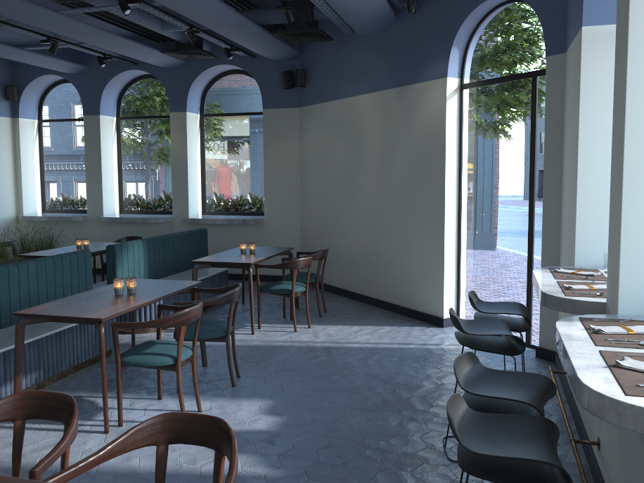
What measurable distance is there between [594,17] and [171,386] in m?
4.13

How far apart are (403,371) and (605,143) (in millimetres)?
2399

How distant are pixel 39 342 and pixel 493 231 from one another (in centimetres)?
433

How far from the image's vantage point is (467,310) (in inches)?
267

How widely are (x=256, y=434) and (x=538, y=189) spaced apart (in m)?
3.51

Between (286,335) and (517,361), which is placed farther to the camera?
(286,335)

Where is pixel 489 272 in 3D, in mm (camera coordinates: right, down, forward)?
(1733, 319, 6467)

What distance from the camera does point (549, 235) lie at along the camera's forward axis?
5.52 meters

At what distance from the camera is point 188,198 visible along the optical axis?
10.0 metres

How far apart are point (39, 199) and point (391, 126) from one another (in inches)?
281

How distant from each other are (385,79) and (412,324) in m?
2.93

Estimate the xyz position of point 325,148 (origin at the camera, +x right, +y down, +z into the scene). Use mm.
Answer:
(54, -1312, 8793)

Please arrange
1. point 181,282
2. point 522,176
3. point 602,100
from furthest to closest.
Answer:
1. point 522,176
2. point 181,282
3. point 602,100

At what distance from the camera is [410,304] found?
24.0 ft

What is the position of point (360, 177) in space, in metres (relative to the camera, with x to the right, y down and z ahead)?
(0.50, -0.83, 8.08)

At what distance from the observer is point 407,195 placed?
7241mm

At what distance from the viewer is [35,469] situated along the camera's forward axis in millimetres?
2043

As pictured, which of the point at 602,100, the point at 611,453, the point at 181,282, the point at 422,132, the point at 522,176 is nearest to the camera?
the point at 611,453

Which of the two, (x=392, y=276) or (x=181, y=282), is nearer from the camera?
(x=181, y=282)

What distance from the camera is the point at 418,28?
6886 mm

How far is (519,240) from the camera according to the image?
20.0ft

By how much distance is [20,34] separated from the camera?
9.71 m

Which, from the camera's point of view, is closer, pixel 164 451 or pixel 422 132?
pixel 164 451
